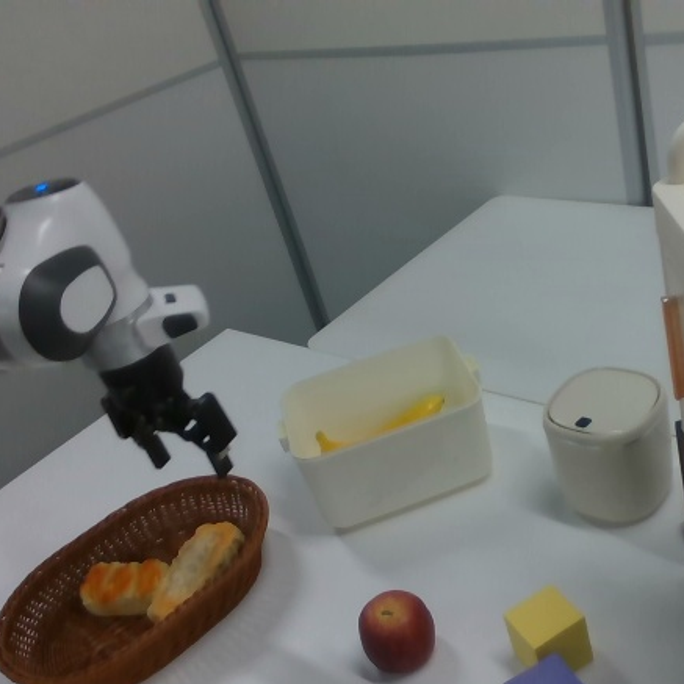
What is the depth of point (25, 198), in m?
0.853
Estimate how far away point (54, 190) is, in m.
0.859
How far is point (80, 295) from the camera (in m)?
0.831
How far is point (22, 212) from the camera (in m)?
0.843
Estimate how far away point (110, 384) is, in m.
0.963
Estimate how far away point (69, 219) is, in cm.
85.4
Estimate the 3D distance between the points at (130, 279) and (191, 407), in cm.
14.4
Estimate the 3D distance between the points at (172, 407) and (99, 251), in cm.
18.8
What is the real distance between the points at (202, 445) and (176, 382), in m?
0.074
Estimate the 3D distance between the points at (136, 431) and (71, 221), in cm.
27.0
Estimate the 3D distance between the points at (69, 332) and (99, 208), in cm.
13.7
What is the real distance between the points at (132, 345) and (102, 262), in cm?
9.0
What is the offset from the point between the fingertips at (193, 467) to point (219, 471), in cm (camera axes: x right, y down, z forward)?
3.9, 0.2, -3.4
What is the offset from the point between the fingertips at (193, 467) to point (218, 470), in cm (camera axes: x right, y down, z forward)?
3.8, 0.0, -3.6
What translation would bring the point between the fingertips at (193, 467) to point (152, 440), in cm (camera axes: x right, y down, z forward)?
-4.6, -3.0, 0.1
